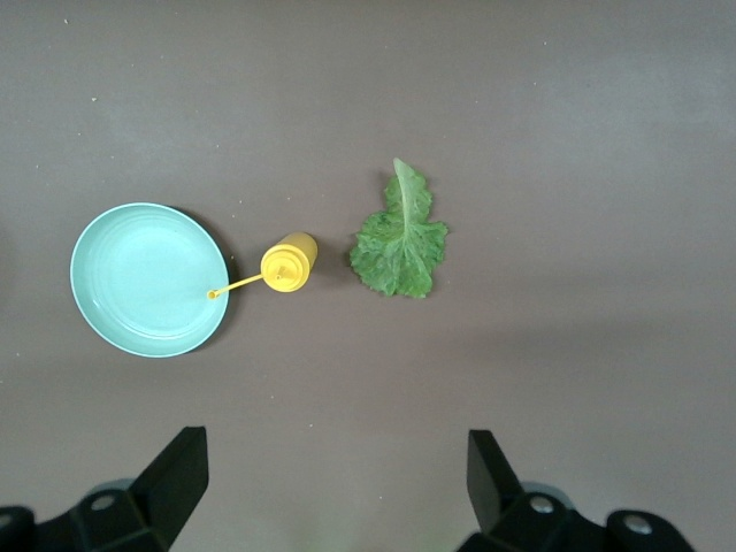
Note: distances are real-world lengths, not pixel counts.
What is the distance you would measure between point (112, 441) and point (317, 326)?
1.125ft

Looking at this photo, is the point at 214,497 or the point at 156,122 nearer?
the point at 156,122

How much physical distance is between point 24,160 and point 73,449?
39.8cm

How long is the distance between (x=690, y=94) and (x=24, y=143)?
81.5cm

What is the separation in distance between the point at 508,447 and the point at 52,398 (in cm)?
64.3

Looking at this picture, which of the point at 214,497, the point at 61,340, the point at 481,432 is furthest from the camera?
the point at 214,497

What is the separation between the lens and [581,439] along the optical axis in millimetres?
625

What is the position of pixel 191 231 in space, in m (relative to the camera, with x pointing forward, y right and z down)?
(0.555, -0.224, -0.058)

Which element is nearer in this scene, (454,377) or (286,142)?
(286,142)

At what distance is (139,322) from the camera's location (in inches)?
22.96

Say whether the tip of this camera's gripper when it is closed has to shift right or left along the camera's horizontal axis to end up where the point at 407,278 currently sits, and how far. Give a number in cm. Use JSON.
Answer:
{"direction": "right", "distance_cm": 5.7}

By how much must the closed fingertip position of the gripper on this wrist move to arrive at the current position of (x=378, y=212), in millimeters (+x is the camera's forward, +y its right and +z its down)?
(398, 21, -143)

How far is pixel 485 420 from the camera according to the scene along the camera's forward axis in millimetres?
619

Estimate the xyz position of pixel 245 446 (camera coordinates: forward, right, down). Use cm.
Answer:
(62.8, -17.8, 23.9)

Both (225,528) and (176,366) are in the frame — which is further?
(225,528)

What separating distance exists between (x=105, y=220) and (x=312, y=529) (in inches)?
20.36

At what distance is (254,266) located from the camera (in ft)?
1.888

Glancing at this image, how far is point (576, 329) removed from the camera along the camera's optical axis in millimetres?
592

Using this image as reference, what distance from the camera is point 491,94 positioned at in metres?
0.533

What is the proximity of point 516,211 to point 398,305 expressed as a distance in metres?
0.193

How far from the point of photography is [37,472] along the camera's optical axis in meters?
0.635

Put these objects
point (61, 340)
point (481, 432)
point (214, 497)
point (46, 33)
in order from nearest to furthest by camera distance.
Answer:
point (481, 432) → point (46, 33) → point (61, 340) → point (214, 497)

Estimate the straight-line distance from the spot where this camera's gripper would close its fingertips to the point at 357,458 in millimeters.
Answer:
508

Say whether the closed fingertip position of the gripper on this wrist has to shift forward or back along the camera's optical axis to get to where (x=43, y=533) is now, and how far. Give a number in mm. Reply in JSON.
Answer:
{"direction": "back", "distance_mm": 62}

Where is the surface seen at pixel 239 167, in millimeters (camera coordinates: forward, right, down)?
(550, -162, -137)

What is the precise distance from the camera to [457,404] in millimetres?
614

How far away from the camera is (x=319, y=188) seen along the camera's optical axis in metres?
0.556
